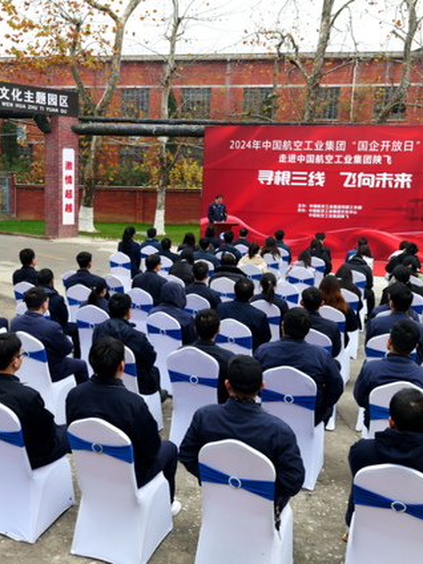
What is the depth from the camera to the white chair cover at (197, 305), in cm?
644.7
